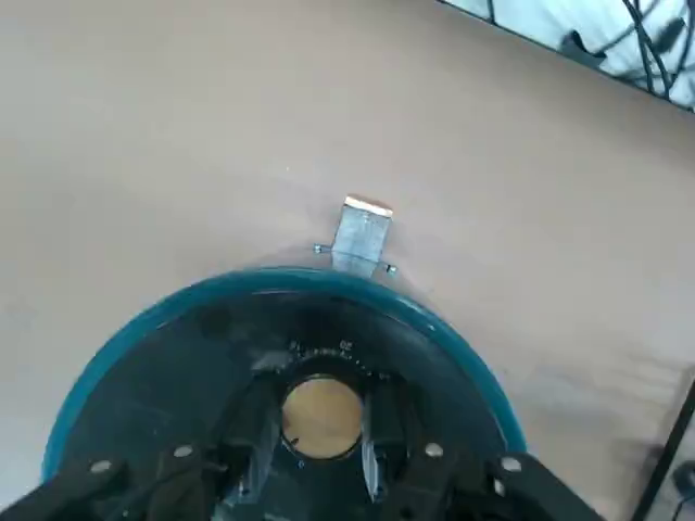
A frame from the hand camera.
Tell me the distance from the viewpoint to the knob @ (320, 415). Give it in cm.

15.3 centimeters or so.

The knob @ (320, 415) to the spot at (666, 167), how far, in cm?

Around 45.3 centimeters.

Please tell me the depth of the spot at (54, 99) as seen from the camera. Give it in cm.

Roughly 42.0 centimeters.

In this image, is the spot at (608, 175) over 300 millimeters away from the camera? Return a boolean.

true

